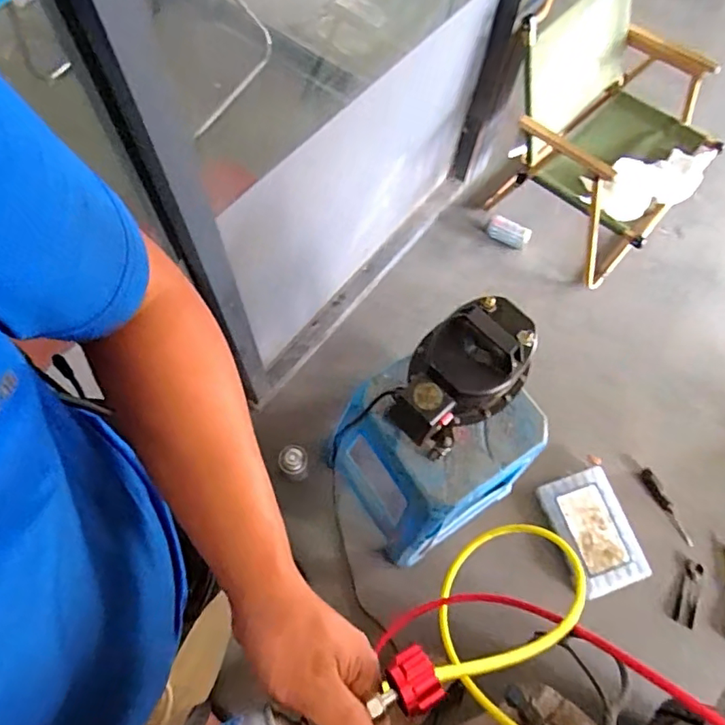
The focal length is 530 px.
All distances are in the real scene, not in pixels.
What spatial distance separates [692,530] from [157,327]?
1498 mm

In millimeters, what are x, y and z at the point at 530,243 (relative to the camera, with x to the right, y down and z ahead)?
(542, -382, 1682)

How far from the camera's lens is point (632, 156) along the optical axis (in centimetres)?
150.4

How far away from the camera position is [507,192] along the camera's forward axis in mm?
1568

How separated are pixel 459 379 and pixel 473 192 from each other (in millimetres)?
1103

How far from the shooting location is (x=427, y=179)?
1.521 meters

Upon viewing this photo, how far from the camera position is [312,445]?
1.440 metres

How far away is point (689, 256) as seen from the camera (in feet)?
5.689

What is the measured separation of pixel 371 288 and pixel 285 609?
4.272 feet

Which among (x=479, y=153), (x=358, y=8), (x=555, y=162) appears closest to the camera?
(x=555, y=162)

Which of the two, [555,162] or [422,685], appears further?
[555,162]

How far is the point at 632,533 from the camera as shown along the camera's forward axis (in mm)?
1342

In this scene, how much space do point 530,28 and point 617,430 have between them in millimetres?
1032

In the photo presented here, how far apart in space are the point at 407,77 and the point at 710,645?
58.12 inches

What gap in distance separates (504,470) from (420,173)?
89.1 centimetres

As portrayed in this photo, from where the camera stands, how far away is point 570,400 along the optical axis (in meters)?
1.453

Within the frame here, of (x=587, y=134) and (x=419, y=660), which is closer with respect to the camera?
(x=419, y=660)

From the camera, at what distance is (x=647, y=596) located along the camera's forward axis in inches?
50.99

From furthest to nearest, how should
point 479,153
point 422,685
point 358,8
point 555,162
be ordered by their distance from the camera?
point 358,8
point 479,153
point 555,162
point 422,685

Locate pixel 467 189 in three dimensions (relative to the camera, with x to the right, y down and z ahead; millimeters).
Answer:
(333, -546, 1659)

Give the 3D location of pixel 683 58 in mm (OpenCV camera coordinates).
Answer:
(907, -858, 1462)

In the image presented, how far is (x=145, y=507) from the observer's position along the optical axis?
1.253 ft

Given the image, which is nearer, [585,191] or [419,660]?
[419,660]
